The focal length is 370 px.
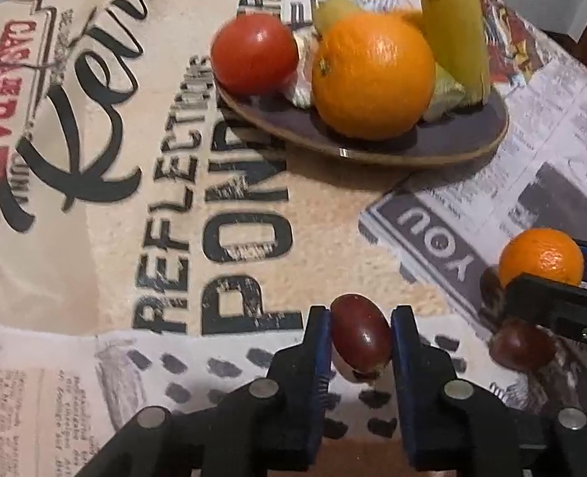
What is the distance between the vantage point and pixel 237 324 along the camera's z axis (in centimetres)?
14.4

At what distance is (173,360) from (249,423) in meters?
0.08

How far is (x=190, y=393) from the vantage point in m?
0.13

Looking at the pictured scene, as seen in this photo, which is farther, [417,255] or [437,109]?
[437,109]

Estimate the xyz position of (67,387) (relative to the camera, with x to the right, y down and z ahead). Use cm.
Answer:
(-9.6, 6.1, 12.5)

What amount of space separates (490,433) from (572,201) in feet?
0.66

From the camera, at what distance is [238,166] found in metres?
0.19

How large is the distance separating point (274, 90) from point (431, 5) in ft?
0.35

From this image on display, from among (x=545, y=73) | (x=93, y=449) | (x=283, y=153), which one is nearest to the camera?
(x=93, y=449)

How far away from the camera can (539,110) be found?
0.23m

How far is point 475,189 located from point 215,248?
0.456ft

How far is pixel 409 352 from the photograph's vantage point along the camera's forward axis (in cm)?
8.9

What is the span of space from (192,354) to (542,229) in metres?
0.15

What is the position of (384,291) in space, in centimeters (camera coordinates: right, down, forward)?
(3.8, 2.3, 15.4)

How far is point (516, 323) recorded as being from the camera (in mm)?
129

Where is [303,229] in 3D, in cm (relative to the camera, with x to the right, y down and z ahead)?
(0.5, -0.4, 17.0)

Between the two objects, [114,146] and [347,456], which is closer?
[347,456]

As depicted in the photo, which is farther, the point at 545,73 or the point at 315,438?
the point at 545,73

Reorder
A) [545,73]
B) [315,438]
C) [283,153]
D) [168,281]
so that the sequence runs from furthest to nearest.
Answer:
1. [545,73]
2. [283,153]
3. [168,281]
4. [315,438]

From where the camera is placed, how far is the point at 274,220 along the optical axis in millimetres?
172

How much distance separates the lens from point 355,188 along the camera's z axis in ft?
0.60

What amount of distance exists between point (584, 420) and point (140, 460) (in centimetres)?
8.8

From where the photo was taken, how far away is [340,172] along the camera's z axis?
0.19m
